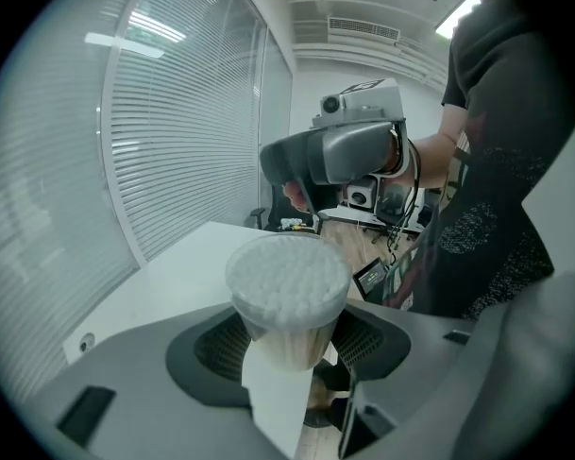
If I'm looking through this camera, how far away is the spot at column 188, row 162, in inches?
Approximately 20.7 in.
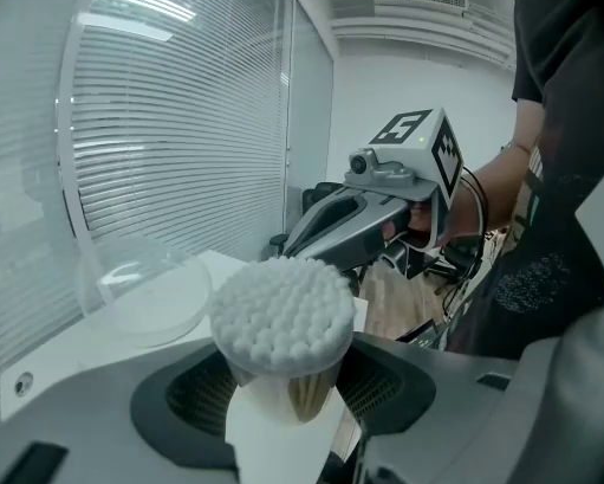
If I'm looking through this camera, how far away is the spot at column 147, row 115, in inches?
Approximately 12.7 in.
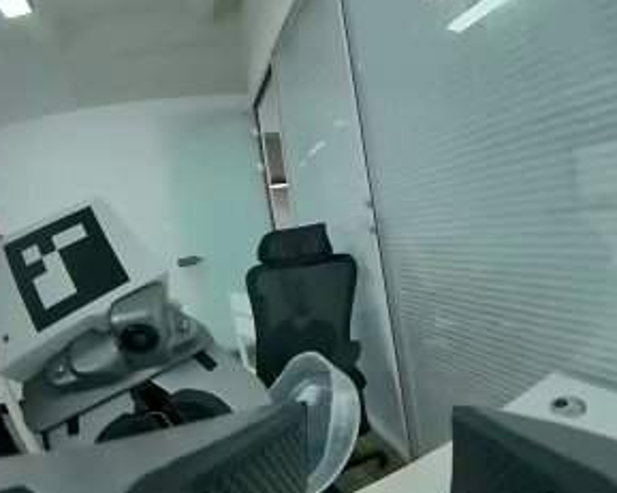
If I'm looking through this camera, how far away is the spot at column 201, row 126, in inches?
Approximately 110.7 in.
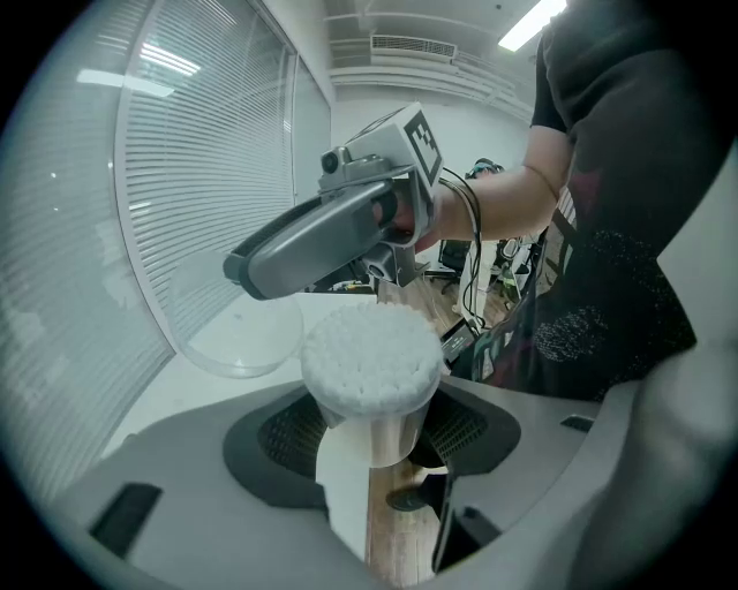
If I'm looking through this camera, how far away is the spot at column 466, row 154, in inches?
Approximately 73.3 in.
